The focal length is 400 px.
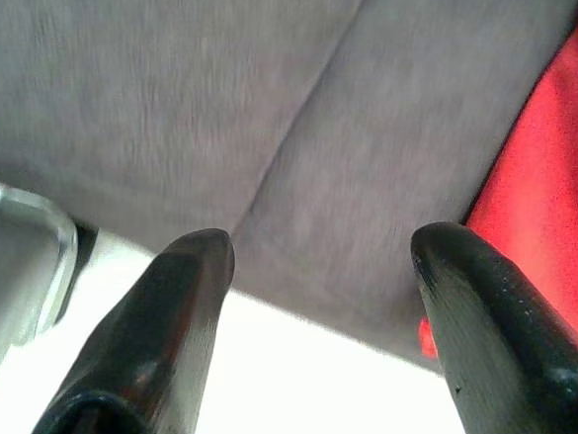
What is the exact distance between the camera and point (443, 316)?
84mm

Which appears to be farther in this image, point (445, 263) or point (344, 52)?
point (344, 52)

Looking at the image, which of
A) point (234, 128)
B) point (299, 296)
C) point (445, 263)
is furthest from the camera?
point (299, 296)

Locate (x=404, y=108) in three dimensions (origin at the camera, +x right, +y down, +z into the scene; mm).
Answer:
(74, -70, 253)

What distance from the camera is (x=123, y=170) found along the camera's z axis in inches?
9.06

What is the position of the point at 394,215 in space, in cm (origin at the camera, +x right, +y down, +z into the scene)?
(7.1, -0.2, 26.9)

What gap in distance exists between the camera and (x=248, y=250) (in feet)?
0.929

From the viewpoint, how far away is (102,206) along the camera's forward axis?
25.2 centimetres

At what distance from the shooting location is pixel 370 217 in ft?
0.878

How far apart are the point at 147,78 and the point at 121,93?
0.052ft

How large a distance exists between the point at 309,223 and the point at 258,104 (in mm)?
86

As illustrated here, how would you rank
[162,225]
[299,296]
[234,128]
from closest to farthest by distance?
[234,128] → [162,225] → [299,296]

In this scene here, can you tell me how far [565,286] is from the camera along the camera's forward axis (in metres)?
0.226

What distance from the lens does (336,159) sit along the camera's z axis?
25.5 centimetres

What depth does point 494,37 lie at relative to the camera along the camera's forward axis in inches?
10.19

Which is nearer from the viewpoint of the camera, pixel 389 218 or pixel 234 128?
pixel 234 128

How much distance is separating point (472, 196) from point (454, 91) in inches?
2.81

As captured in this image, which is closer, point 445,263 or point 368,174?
point 445,263

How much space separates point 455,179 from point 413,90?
6.6 cm

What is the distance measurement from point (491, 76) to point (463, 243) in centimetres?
22.6

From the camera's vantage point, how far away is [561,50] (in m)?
0.266

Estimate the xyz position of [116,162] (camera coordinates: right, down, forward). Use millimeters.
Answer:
(-99, -31, 226)

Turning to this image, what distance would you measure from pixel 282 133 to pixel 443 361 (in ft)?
0.605
